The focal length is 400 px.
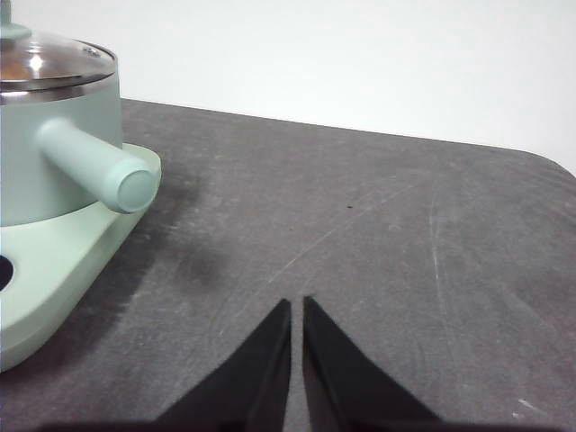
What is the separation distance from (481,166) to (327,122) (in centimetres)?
26.1

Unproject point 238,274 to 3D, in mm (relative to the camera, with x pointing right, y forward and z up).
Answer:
(-47, 336, -50)

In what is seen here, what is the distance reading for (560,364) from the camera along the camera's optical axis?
29.4 cm

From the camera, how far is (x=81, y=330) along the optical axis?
0.266 m

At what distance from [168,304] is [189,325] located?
2.6 centimetres

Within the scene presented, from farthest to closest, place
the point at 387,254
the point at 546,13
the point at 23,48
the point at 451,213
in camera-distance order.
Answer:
the point at 546,13 → the point at 451,213 → the point at 387,254 → the point at 23,48

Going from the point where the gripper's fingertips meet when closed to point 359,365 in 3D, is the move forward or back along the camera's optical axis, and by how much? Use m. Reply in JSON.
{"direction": "back", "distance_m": 0.041}

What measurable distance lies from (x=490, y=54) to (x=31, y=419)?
0.719 meters

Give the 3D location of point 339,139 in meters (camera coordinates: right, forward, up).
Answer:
(0.073, 0.663, 0.124)

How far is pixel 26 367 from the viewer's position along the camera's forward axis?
0.238 metres

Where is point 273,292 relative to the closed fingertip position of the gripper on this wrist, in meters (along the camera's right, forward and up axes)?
(-0.019, 0.200, -0.032)

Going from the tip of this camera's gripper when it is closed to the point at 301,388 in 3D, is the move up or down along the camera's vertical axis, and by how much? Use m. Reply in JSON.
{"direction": "down", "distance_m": 0.077}

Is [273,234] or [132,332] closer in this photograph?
[132,332]

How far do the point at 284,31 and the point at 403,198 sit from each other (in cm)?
34.0

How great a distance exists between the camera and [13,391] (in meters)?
0.224

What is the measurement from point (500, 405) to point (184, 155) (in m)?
0.434

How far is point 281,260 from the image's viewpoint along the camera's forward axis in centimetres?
36.0

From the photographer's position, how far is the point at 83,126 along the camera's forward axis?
267 millimetres

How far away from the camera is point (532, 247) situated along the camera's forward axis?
0.436 m

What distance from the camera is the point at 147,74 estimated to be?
68.5 cm

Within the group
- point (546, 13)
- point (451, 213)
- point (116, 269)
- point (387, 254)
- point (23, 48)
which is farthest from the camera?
point (546, 13)

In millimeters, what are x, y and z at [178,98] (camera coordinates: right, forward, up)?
(-201, 702, 201)

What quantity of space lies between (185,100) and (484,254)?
1.756 ft

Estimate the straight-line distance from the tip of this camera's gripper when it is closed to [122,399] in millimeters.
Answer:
162

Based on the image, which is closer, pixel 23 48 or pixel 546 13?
pixel 23 48

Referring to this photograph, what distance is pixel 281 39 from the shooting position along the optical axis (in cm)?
64.9

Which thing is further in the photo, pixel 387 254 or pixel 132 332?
pixel 387 254
